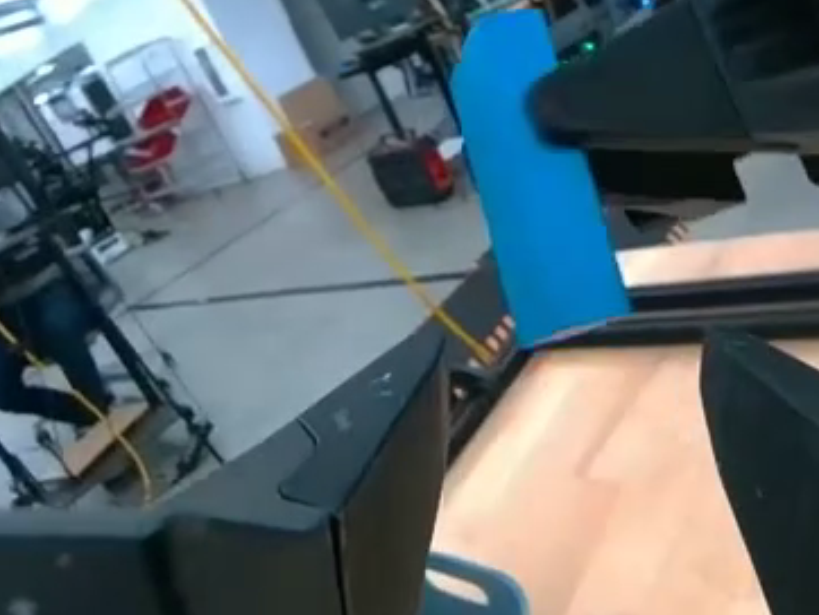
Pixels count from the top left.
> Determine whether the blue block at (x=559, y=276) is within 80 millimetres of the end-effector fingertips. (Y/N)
Y.
